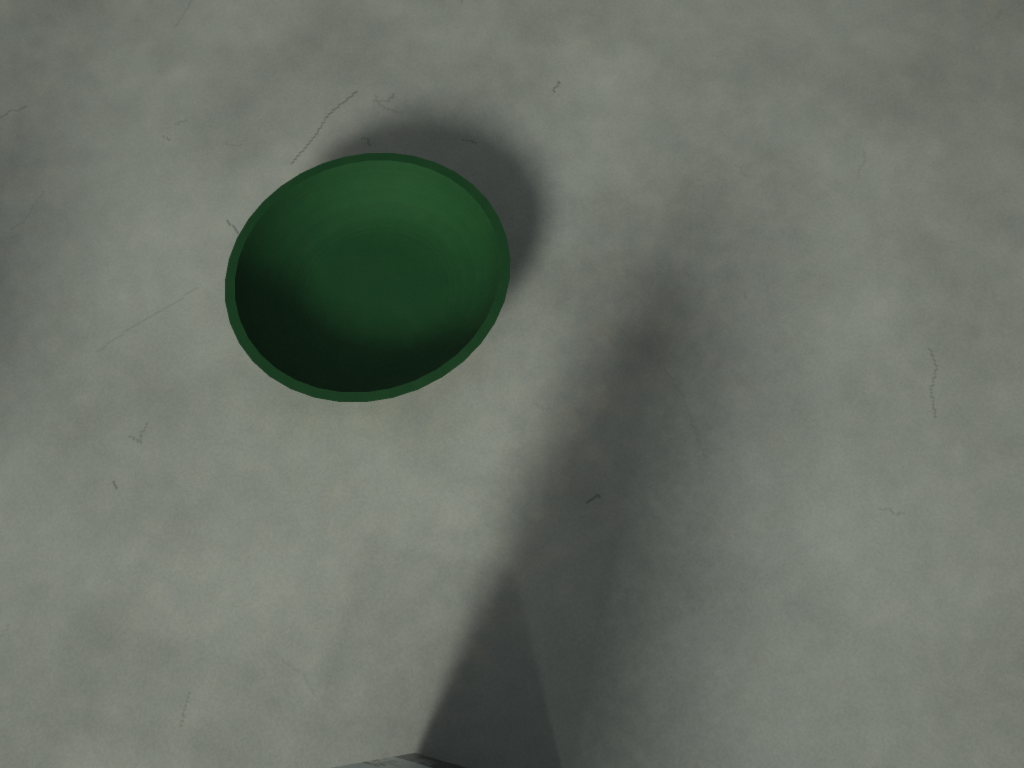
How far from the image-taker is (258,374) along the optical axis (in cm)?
25.3

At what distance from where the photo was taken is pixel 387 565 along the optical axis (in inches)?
8.97

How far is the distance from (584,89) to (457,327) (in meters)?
0.107

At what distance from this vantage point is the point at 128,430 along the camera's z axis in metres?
0.248

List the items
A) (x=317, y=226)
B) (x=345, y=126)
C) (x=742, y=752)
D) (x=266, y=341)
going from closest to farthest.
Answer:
(x=742, y=752) < (x=266, y=341) < (x=317, y=226) < (x=345, y=126)

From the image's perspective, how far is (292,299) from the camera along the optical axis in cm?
25.7

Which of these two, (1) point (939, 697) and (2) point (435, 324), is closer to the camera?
(1) point (939, 697)

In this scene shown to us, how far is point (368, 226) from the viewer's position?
267 millimetres

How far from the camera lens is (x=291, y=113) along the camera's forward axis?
293 mm

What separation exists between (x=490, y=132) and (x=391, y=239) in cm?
5.6

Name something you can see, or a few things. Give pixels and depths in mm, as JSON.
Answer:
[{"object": "bowl", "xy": [367, 277], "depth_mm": 260}]

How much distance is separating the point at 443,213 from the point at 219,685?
0.502 ft

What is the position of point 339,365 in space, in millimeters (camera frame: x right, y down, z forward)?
(-52, -6, 247)

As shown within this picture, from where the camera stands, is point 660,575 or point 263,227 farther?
point 263,227

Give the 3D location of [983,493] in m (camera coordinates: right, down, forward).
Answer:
(0.132, 0.031, 0.228)

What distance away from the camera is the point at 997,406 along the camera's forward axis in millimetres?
237

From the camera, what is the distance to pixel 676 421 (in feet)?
0.788

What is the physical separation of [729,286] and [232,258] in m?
0.154
